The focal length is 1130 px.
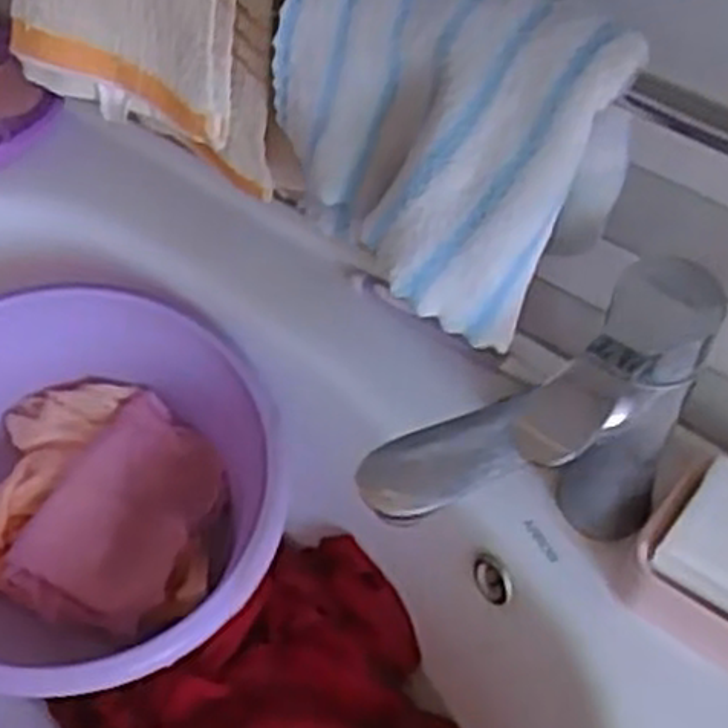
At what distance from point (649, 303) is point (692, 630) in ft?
0.557

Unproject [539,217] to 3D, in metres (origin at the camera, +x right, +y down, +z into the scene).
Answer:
(0.067, -0.056, 0.442)

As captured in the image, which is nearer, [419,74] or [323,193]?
[419,74]

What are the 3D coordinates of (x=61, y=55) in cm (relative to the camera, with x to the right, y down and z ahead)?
(-15.3, -15.5, 56.1)

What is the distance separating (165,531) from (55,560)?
0.225ft

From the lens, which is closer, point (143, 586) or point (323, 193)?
point (323, 193)

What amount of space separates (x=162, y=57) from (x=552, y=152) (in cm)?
21.1

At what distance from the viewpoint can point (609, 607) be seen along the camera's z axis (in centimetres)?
56.7

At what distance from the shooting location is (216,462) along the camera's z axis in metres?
0.723

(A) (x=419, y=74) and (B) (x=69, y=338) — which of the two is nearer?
(A) (x=419, y=74)

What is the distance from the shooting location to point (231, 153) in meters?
0.569

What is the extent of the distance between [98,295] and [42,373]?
7.2 centimetres

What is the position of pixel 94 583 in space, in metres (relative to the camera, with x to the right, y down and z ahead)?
(-0.162, 0.132, 0.663)

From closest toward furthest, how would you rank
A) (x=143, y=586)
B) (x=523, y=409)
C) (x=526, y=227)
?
(x=526, y=227) < (x=523, y=409) < (x=143, y=586)

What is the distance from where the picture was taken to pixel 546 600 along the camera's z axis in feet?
1.917

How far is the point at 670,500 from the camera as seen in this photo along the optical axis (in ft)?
1.860

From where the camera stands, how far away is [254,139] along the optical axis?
0.560 metres

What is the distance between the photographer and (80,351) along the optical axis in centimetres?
71.7

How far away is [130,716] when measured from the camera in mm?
619

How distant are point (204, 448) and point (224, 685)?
16.1cm

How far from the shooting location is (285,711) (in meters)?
0.613

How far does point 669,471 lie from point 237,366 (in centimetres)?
26.2

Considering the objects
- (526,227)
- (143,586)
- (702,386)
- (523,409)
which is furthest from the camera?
(143,586)
